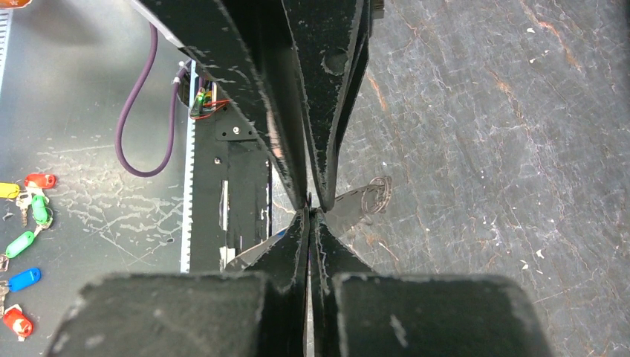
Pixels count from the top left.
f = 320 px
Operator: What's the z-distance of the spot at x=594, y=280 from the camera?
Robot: 39.4 cm
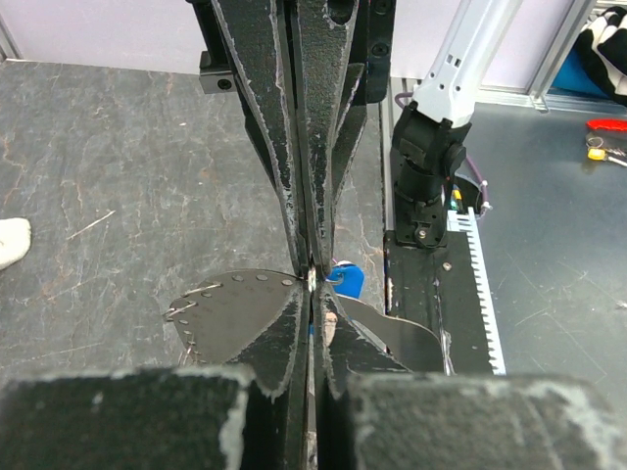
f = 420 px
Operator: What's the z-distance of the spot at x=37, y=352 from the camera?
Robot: 45.1 cm
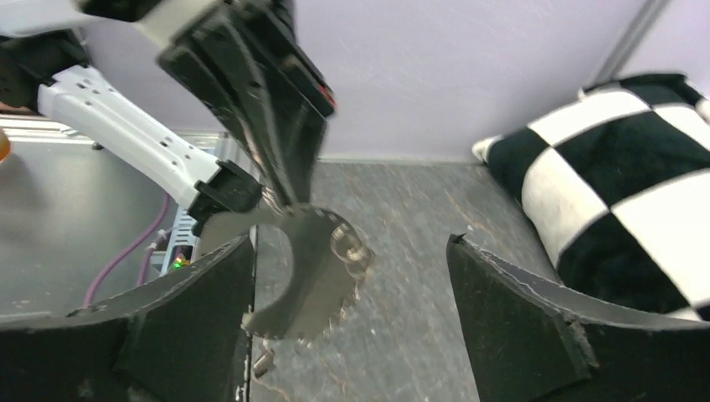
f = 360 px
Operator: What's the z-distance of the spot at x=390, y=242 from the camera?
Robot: 61.6 cm
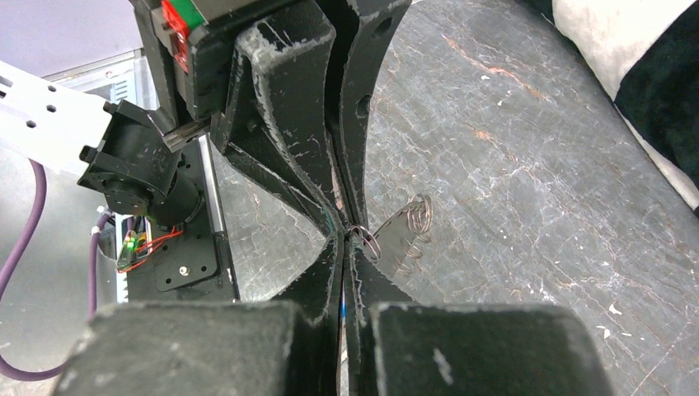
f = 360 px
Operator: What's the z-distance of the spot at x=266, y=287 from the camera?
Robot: 38.3 cm
